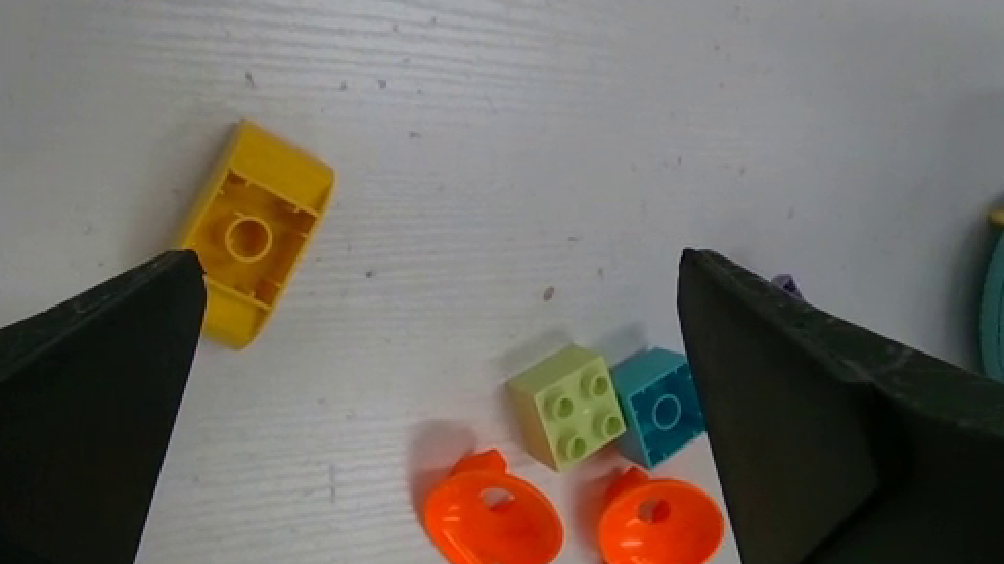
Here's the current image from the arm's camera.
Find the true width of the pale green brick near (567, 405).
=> Somewhere near 3.5 centimeters.
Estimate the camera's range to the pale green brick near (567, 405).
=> Its depth is about 27.8 centimeters.
